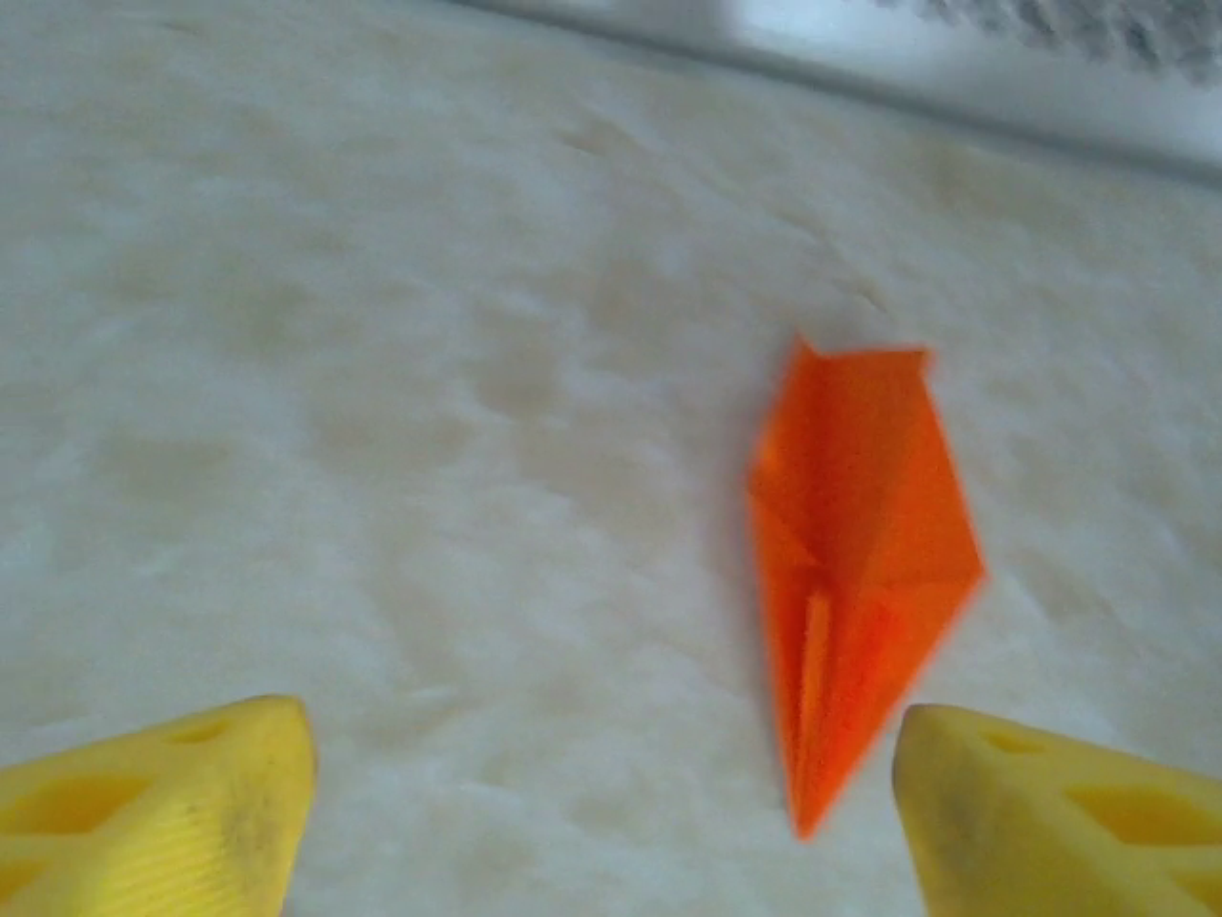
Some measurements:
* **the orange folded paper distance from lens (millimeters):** 289
